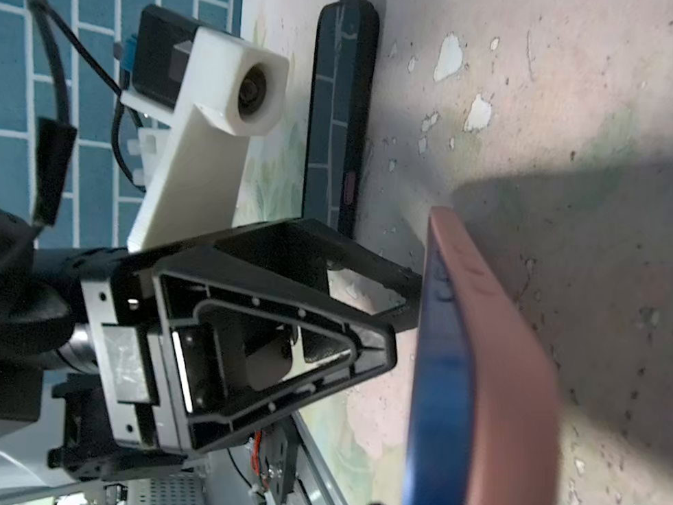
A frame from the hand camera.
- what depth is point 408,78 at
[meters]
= 0.231
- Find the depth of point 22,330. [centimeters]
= 20.1
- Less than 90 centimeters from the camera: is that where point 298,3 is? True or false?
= True.
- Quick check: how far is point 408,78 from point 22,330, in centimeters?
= 18.8
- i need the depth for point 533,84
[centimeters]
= 15.1
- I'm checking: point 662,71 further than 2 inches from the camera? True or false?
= True.
